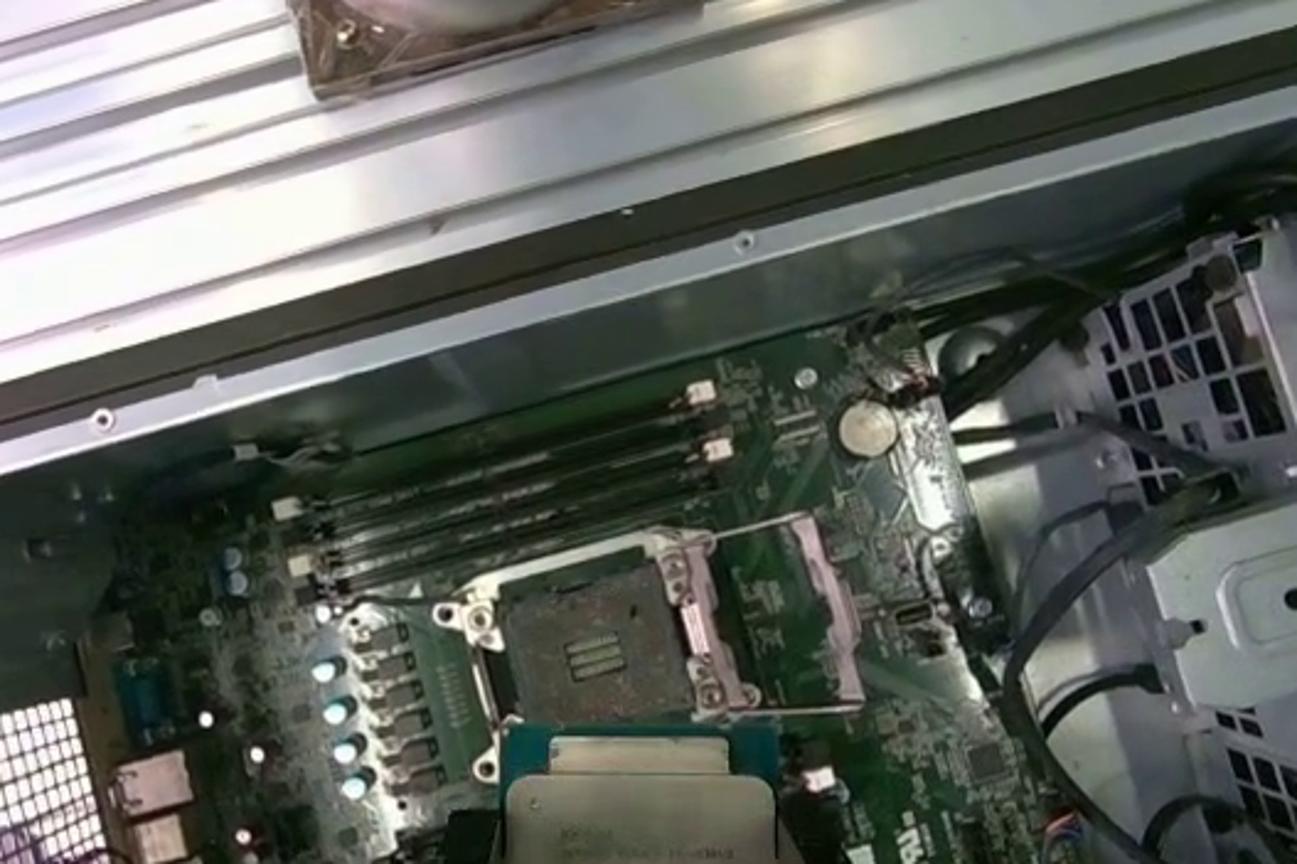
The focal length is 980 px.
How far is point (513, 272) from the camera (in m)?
0.202
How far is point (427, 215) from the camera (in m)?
0.377
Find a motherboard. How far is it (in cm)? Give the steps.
Position in the image: (737, 537)
Opposite edges: (131, 831), (1002, 621)
Span in the image = sqrt((1002 - 131)^2 + (831 - 621)^2) = 896 px
Physical span ≈ 30.1 cm
Distance = focal length * physical span / span in the image = 980 * 30.1 / 896 = 32.9 cm
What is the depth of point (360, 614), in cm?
34.5
